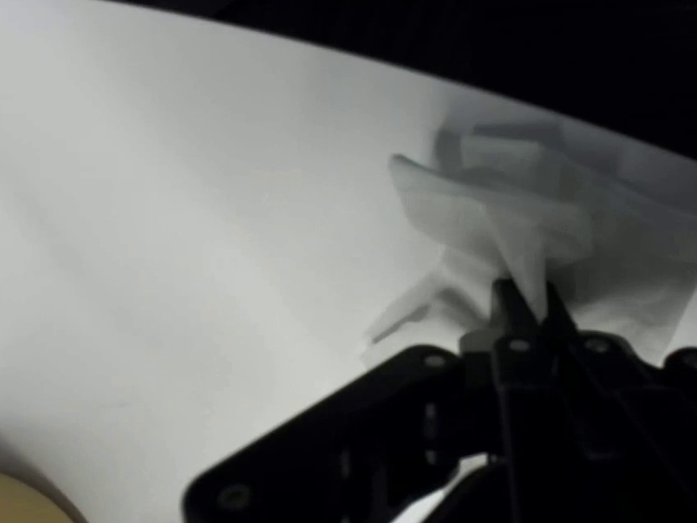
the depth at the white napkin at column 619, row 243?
About 15.8 cm
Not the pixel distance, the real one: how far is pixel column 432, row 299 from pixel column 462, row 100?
About 5.8 cm
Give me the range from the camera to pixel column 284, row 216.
About 18.2 cm
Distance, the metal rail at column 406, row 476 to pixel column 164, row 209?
I can't answer that: there isn't a metal rail in the photo.
